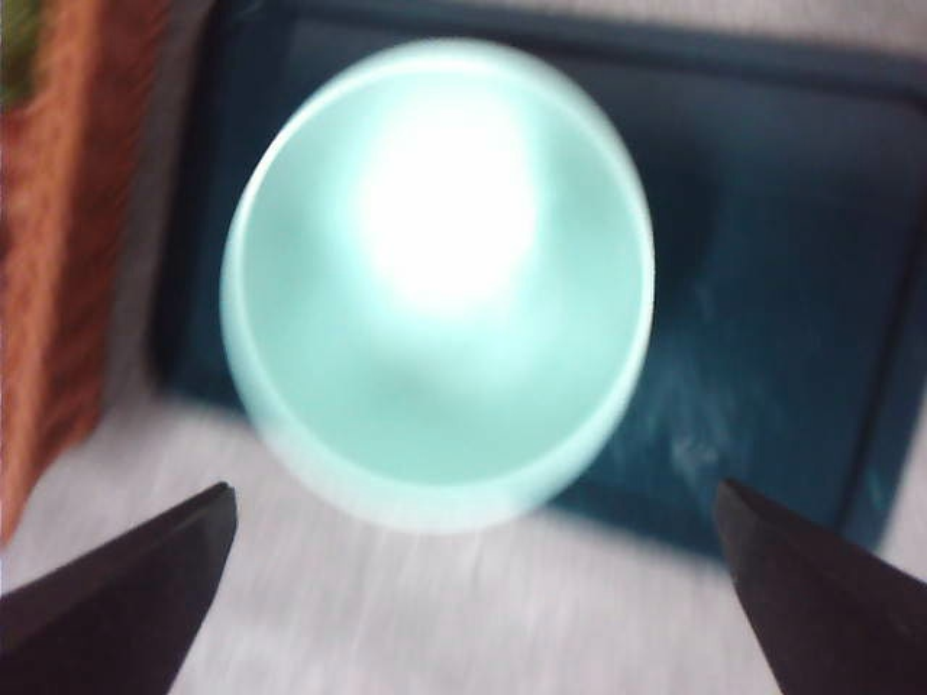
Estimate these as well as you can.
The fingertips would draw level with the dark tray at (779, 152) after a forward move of 0.10 metres.
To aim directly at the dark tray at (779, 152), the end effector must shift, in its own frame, up.
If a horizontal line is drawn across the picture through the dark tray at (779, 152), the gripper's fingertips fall below it.
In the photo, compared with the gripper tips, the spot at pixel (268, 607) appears lower.
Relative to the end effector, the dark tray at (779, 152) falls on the right.
